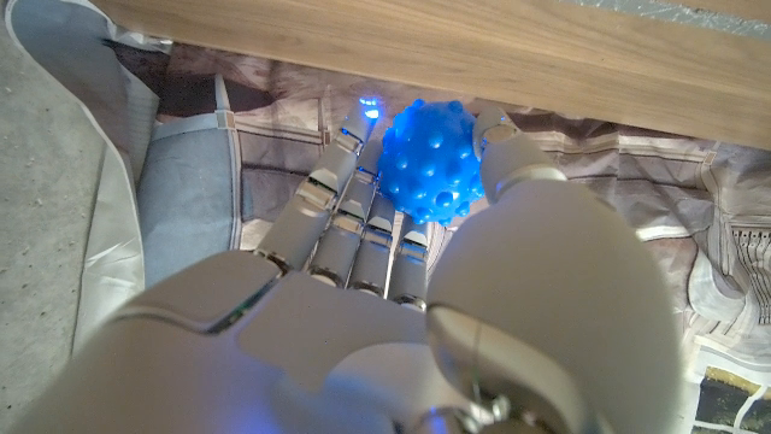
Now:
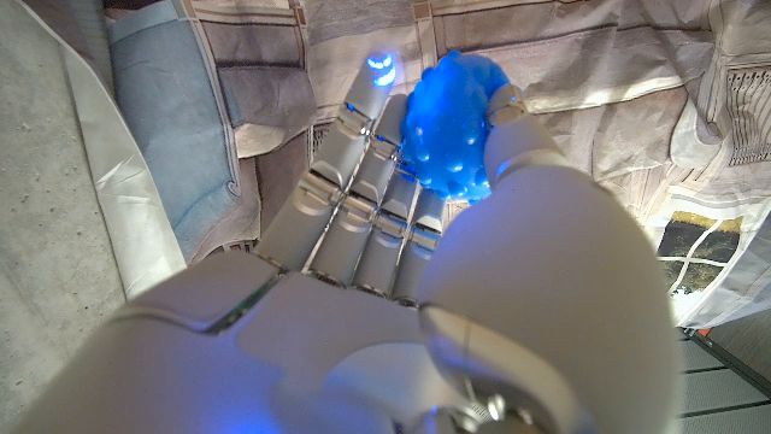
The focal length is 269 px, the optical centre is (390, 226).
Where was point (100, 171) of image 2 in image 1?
[95, 249]
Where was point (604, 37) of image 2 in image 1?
[605, 185]
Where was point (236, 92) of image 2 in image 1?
[254, 190]
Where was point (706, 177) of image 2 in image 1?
[736, 333]
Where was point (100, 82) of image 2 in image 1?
[126, 171]
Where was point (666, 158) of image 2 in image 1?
[686, 305]
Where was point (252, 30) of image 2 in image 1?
[281, 143]
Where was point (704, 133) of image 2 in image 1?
[723, 285]
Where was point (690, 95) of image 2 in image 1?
[700, 246]
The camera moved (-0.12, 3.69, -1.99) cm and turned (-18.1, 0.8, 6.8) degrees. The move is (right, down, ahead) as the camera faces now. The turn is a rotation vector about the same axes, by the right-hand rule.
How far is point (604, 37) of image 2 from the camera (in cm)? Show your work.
Same point in image 1: (605, 185)
Lens distortion: small, but non-square pixels can throw off triangulation
Depth by eye ≈ 47.8 cm
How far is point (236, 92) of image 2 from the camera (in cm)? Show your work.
Same point in image 1: (254, 190)
Lens distortion: small, but non-square pixels can throw off triangulation
Depth by eye ≈ 46.8 cm
